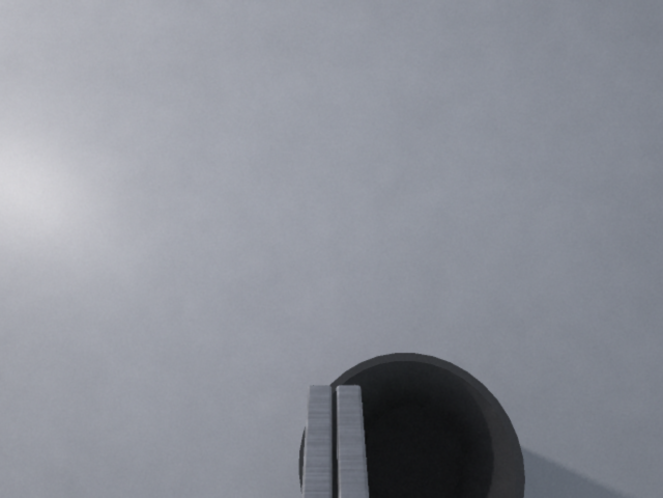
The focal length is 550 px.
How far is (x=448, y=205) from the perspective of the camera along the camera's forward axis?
0.323 metres

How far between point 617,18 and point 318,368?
0.284 meters

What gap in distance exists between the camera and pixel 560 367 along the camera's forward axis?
285 mm

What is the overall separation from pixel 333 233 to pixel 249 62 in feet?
0.469

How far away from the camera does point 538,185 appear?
31.8 centimetres

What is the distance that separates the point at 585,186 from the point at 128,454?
30.0 centimetres

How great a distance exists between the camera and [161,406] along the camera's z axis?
0.312m

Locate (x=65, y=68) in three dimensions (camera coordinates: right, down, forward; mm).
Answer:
(-198, -134, 405)

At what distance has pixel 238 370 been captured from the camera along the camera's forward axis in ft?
1.021

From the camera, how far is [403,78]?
1.166 feet

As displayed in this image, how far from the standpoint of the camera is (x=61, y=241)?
358 mm

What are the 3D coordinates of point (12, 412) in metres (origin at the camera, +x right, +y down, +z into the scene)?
(-0.191, 0.098, 0.325)

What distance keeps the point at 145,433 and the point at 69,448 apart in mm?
46

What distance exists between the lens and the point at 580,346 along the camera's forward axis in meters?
0.287
